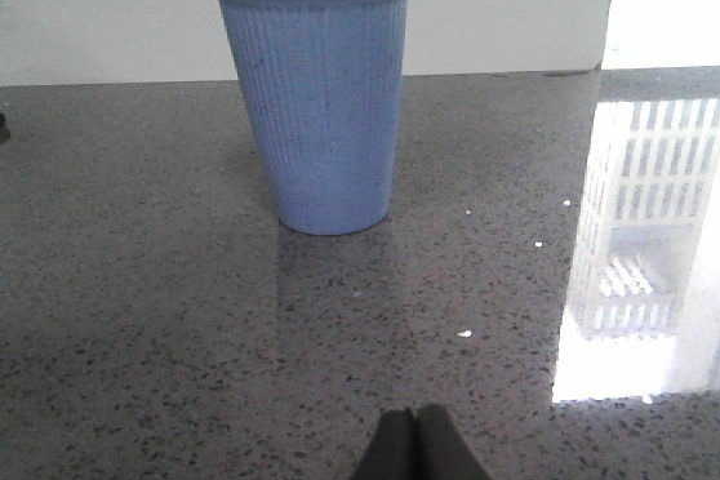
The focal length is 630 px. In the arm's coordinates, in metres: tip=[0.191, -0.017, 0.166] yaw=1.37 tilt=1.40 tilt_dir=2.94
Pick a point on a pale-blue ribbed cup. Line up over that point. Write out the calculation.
Pale-blue ribbed cup: at (316, 50)
Going straight down, the gripper lands: below the picture
Gap right in the picture ≈ -0.034 m
Gap up in the picture ≈ 0.171 m
Picture right, in the arm's axes = (cos(yaw), sin(yaw)) = (cos(1.37), sin(1.37)) = (0.199, 0.980)
Picture up, in the arm's axes = (-sin(yaw), cos(yaw)) = (-0.980, 0.199)
Move = gap right · picture right + gap up · picture up = -0.034 · (0.199, 0.980) + 0.171 · (-0.980, 0.199) = (-0.174, 0.001) m
Goal = tip + move = (0.191, -0.017) + (-0.174, 0.001) = (0.017, -0.016) m
Length of the move = √((-0.174)² + 0.001²) = 0.174 m
Already lined up (within 0.02 m)? 0.174 ≥ 0.02, so no
